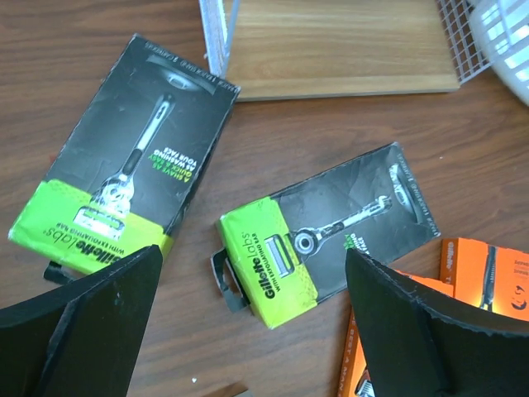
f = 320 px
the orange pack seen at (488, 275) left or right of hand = right
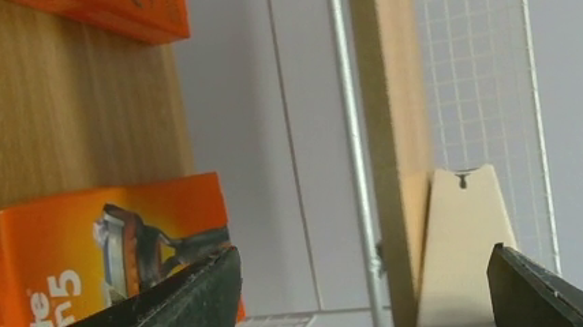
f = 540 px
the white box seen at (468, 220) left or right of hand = right
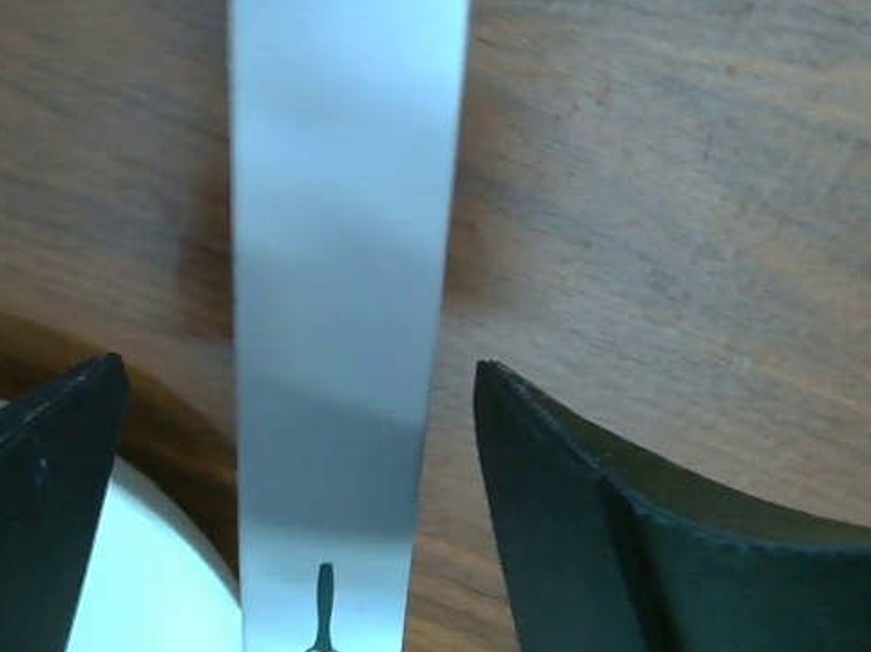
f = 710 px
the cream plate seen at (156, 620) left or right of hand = left
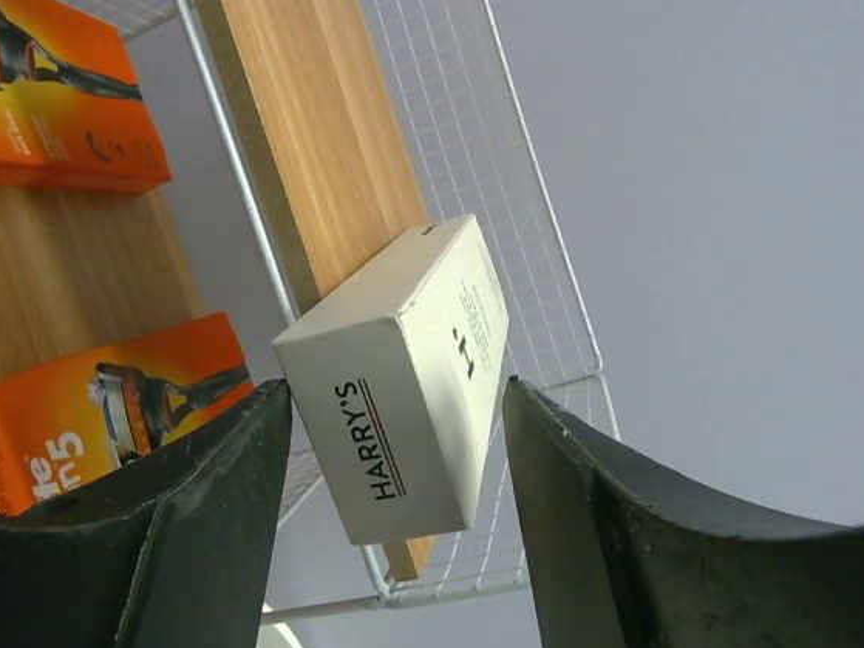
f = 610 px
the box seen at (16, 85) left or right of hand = left
